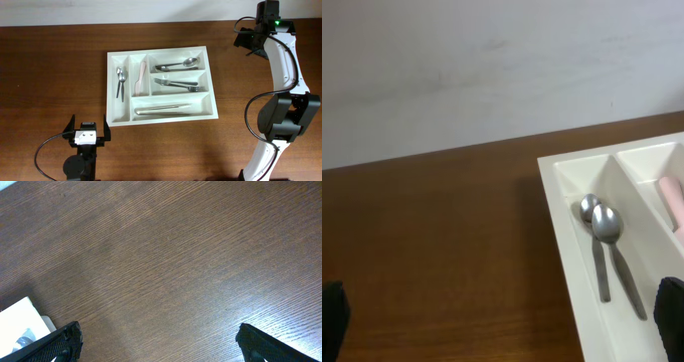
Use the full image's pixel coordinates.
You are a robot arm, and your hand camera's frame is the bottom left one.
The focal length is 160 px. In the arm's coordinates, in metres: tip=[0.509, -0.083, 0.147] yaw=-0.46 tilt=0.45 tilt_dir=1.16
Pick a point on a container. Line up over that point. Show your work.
Container: pixel (18, 316)
Spot straight below the gripper: (162, 295)
Gap right in the picture: about -0.181 m
Gap up in the picture: about -0.023 m
Picture right, in the arm's axes = (cos(yaw), sin(yaw)) = (cos(-0.46), sin(-0.46)) = (0.896, -0.444)
Picture up, in the arm's axes = (-sin(yaw), cos(yaw)) = (0.444, 0.896)
Move = gap right * picture right + gap up * picture up = -0.181 * (0.896, -0.444) + (-0.023) * (0.444, 0.896) = (-0.172, 0.060) m
New position = tip + move = (0.509, -0.083) + (-0.172, 0.060) = (0.337, -0.023) m
Length of the move = sqrt((-0.172)^2 + 0.060^2) = 0.182 m
Lined up to begin with (within 0.02 m)? 0.182 >= 0.02, so no
